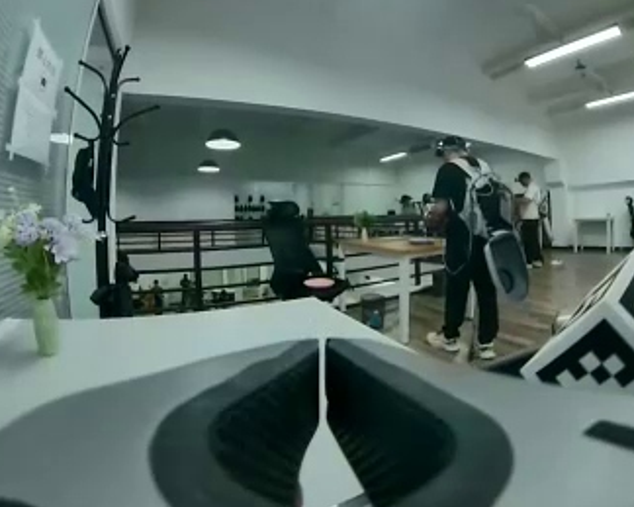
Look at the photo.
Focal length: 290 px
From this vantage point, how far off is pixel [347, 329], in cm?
75.6 cm
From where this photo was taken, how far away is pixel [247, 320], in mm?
829 mm
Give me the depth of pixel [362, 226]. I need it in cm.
272.3 cm
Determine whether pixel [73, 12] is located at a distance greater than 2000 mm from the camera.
nope
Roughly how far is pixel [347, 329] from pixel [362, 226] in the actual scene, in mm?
2048 mm
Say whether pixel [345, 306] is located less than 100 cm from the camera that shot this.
nope
